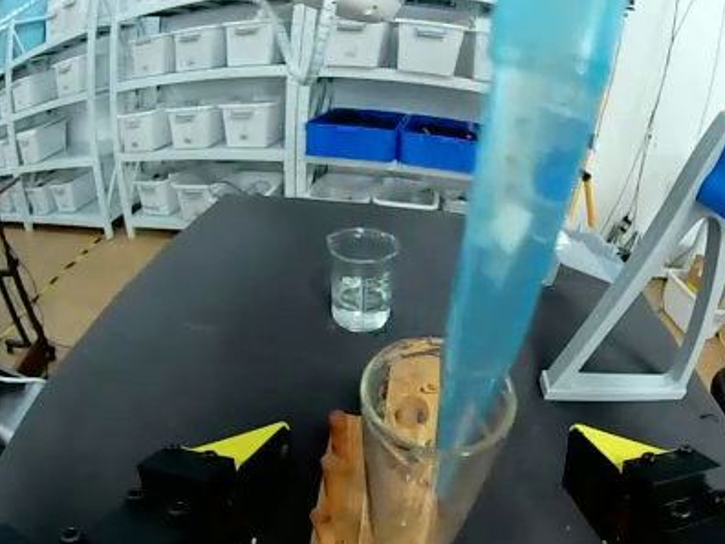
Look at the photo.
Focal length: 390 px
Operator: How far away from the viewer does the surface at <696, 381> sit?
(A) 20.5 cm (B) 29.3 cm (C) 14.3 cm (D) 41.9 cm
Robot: (B) 29.3 cm
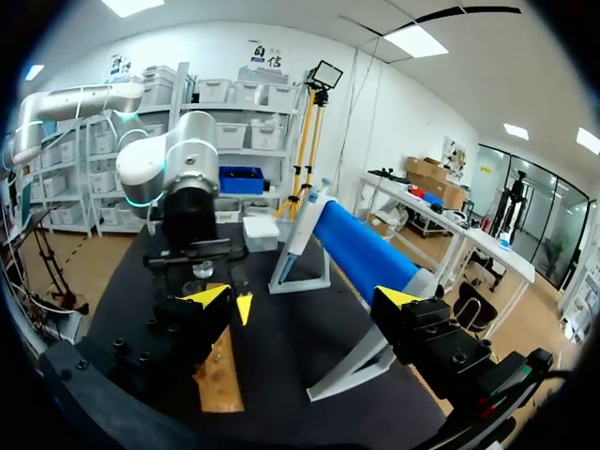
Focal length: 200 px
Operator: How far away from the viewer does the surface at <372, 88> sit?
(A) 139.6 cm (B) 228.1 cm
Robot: (B) 228.1 cm
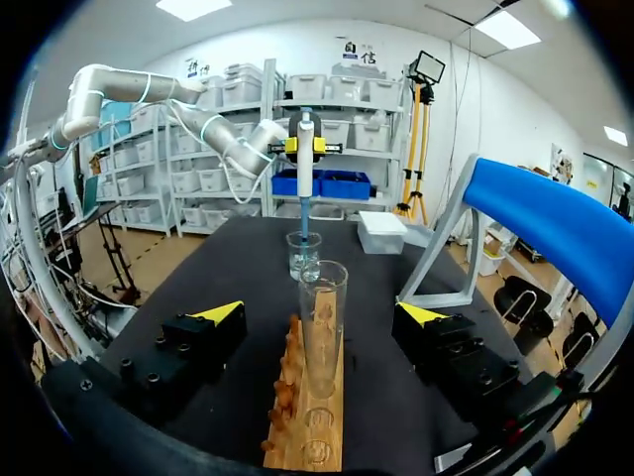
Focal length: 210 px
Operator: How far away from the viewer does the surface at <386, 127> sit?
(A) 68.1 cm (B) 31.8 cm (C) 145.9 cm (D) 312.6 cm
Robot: (C) 145.9 cm
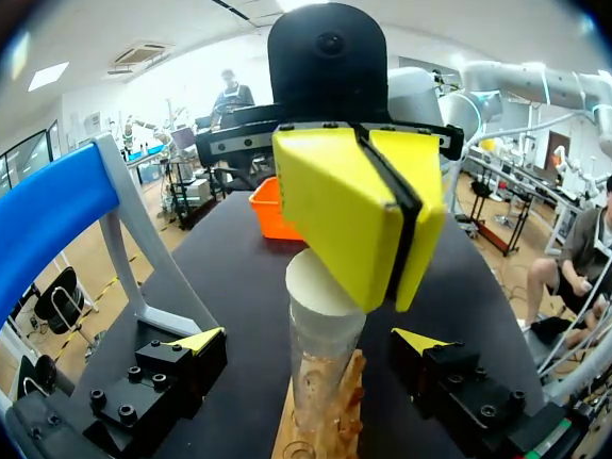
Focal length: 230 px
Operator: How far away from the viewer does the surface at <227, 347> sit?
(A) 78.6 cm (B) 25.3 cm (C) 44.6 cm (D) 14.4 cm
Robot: (B) 25.3 cm
